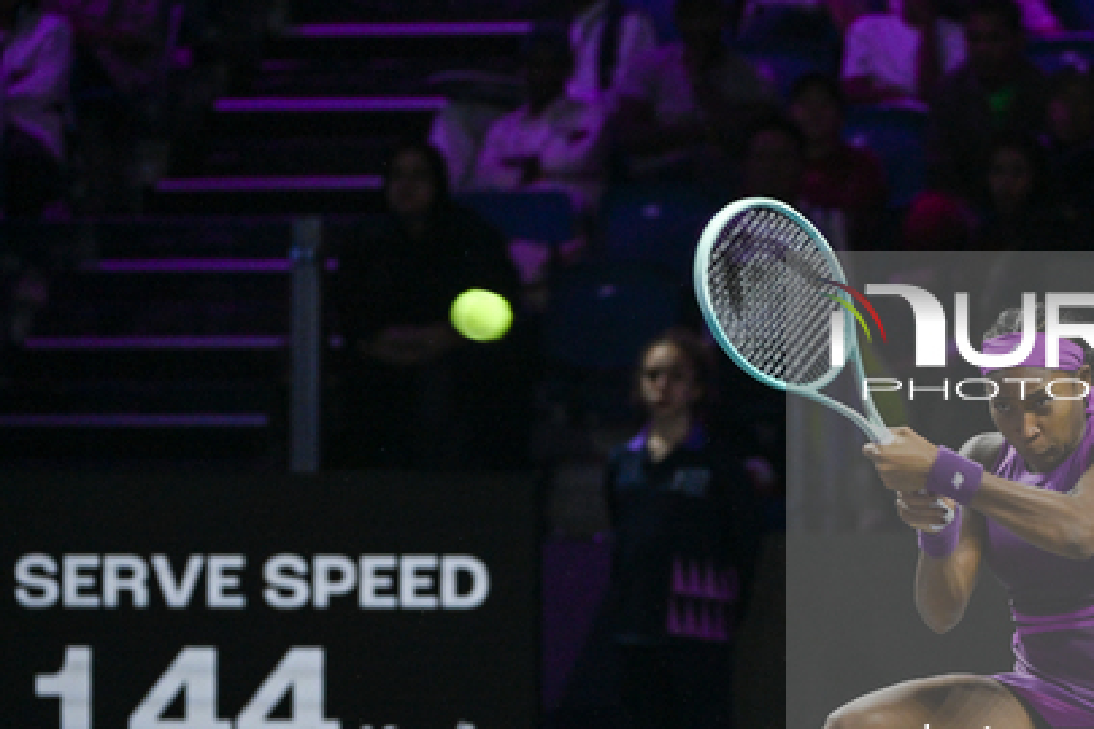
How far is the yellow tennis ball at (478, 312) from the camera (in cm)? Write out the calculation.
Opposite edges: (449, 315), (514, 315)
True size ~ 22.2 cm
Apparent size = 514 - 449 = 65 px
Focal length ~ 5190 px
Distance from the camera = focal length * true size / apparent size = 5190 * 22.2 / 65 = 1772.6 cm
